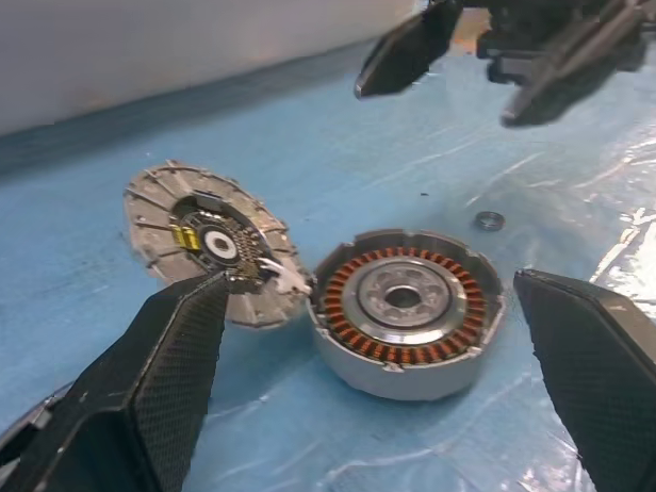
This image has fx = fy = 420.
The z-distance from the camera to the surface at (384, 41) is 20.4 centimetres.
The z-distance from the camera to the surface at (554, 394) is 8.7 centimetres.
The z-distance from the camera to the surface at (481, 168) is 38.6 centimetres.
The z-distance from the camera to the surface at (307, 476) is 17.1 centimetres.
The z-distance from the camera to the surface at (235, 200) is 21.5 centimetres.
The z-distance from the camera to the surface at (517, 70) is 21.1 centimetres.
